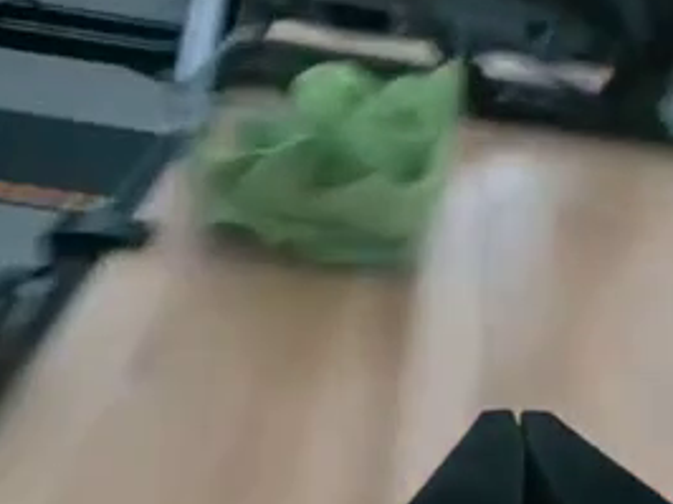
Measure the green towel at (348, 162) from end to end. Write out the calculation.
Physical size ≈ 14.6 cm
Edges: (200, 160), (448, 165)
Apparent size = √((448 - 200)² + (165 - 160)²) = 248 px
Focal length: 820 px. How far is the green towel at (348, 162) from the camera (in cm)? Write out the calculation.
Depth = focal length × physical size / apparent size = 820 × 14.6 / 248 = 48.3 cm
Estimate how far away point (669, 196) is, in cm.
65.6
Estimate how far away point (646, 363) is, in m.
0.471
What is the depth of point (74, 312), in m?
0.436
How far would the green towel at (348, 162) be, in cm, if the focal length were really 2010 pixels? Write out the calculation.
Depth = focal length × physical size / apparent size = 2010 × 14.6 / 248 = 118.3 cm
